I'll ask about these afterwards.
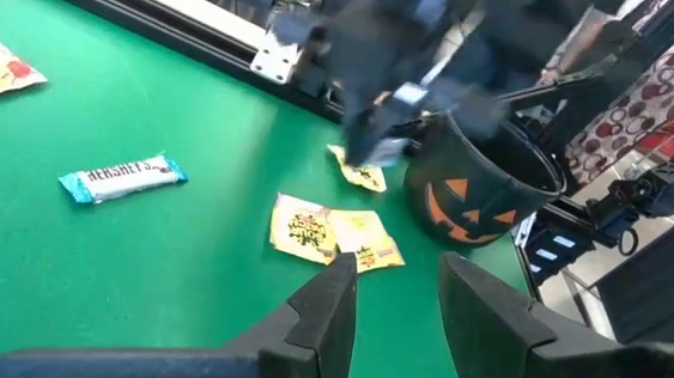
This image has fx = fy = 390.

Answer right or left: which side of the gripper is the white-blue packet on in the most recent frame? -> left
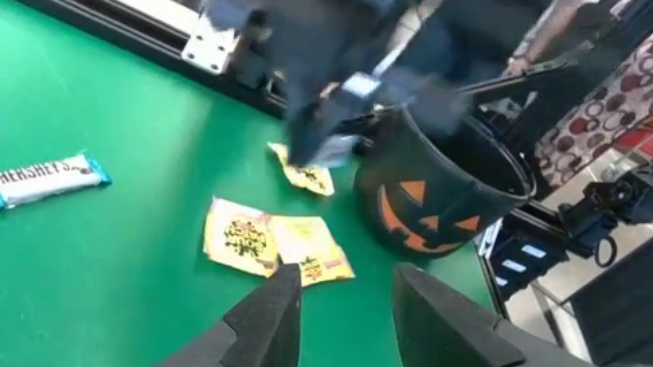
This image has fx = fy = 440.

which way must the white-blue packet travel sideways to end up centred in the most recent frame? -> right
